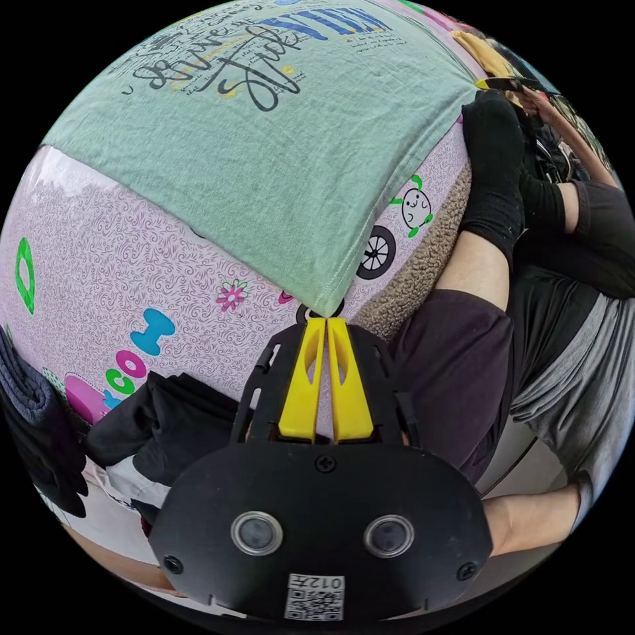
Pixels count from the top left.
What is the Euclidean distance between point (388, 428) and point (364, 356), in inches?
1.5 inches
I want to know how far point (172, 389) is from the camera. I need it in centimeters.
14.1 centimeters
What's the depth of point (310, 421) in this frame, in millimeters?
65 millimeters
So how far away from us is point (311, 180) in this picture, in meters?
0.130 meters
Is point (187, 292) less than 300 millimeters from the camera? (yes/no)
Yes
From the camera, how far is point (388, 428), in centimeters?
6.1 centimeters
